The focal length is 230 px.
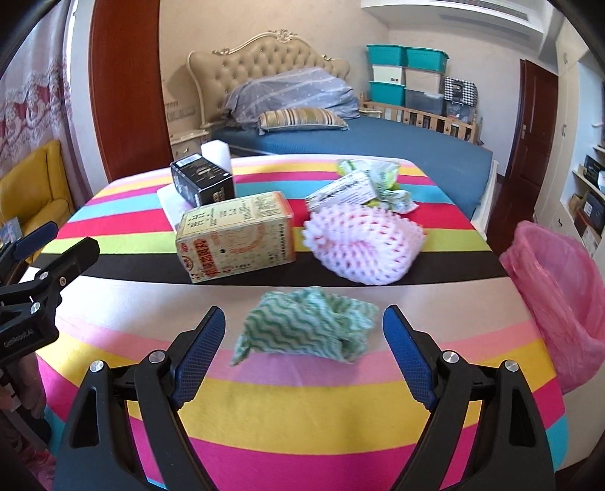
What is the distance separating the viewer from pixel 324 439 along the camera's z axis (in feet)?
0.32

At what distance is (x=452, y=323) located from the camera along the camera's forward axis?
0.15 m

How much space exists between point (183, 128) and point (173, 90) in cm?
36.8

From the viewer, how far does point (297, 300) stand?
14.0 centimetres

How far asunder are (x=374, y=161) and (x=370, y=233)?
0.404 ft

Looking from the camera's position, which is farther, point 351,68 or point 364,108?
point 364,108

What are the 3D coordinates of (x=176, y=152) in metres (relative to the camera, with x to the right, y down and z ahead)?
(-0.929, -0.707, 1.396)

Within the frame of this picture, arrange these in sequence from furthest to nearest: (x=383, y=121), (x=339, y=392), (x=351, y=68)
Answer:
(x=351, y=68) > (x=383, y=121) > (x=339, y=392)

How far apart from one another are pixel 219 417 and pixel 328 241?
0.500 ft

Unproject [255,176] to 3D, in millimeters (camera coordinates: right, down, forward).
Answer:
(-86, -127, 385)

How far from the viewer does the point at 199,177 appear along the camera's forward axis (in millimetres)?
208

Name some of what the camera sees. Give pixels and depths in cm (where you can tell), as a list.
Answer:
- crumpled green cloth [306, 329]: 13.1 cm
- pink bag [556, 298]

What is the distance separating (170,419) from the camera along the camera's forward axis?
43mm

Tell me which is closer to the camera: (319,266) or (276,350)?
(276,350)

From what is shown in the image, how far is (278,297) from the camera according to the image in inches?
5.55

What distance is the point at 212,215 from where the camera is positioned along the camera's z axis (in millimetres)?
190

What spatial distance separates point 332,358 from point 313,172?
330 mm

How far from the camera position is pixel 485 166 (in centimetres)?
101.5
